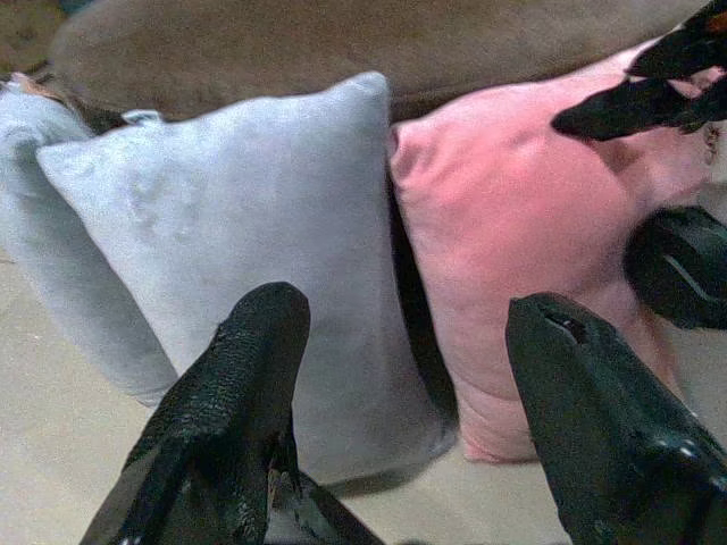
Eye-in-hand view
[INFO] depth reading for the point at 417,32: 33.3 cm
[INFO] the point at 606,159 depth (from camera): 30.8 cm
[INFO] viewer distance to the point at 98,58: 43.3 cm
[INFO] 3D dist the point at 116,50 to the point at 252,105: 21.1 cm
